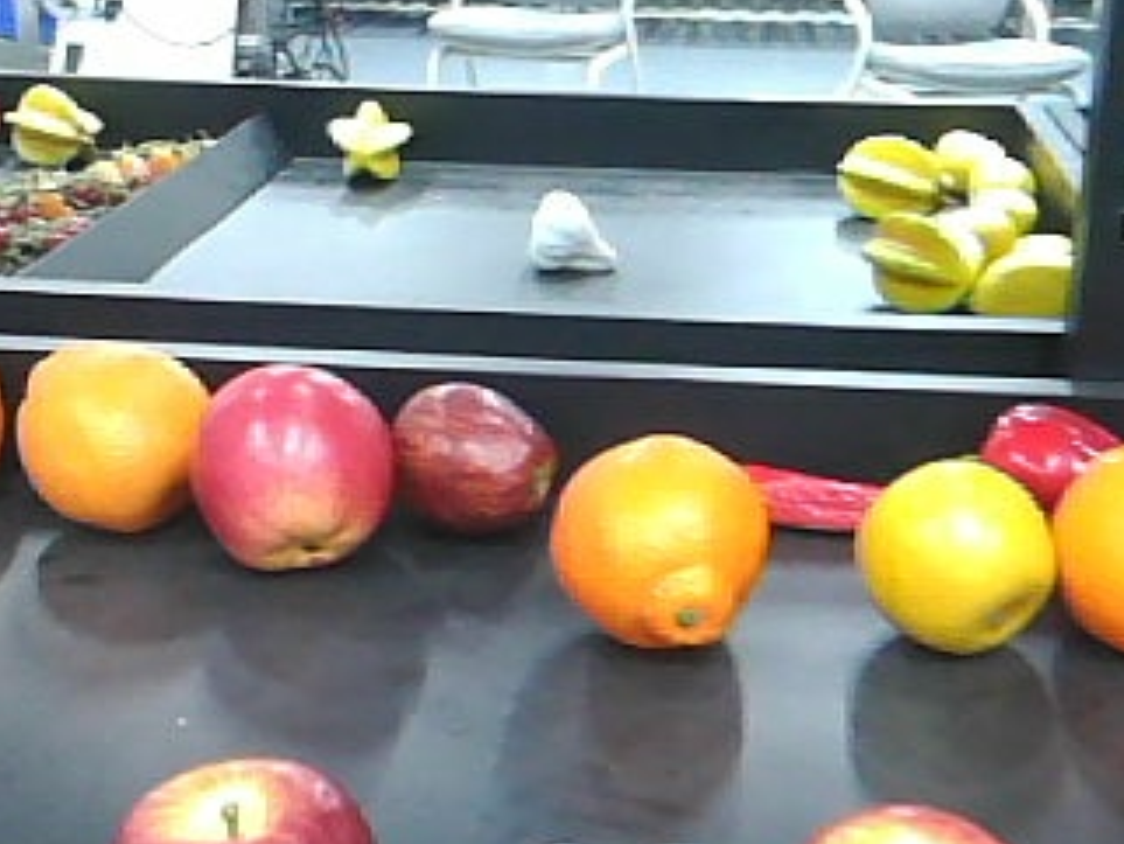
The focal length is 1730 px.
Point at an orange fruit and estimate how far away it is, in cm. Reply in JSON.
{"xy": [656, 523], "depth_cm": 72.4}
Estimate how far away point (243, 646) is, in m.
0.763
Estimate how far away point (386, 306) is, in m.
1.013
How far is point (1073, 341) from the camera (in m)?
0.919
